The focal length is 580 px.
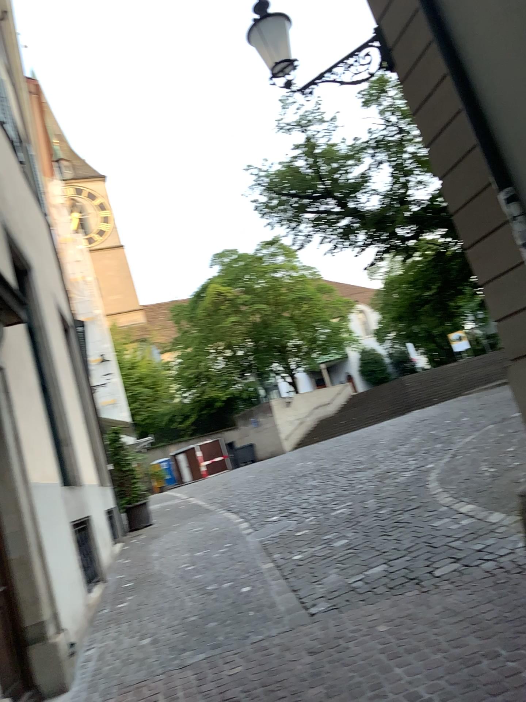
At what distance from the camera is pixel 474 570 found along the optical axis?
167 inches

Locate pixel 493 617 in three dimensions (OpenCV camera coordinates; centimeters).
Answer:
(135, 158, 344)

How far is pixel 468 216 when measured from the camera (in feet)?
15.1

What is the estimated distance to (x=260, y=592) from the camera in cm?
493

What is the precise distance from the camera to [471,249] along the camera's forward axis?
470 cm

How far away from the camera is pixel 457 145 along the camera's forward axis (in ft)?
14.7

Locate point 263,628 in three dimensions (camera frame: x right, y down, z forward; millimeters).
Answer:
(-7, 2033, 4262)

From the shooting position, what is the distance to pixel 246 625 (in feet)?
14.4

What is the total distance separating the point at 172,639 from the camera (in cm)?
445

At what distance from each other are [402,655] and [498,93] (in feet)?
11.6

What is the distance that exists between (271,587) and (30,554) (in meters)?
1.97

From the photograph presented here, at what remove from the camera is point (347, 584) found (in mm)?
4672

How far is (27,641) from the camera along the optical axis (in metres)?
4.20

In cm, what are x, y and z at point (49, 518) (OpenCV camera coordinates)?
(-174, 137, 473)
